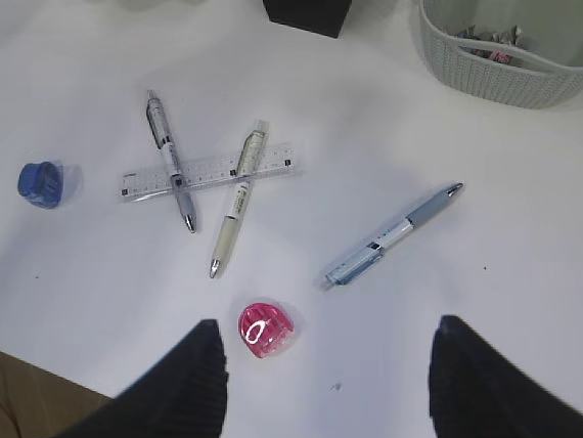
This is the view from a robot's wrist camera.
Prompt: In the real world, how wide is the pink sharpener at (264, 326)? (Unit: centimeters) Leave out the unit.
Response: 3.8

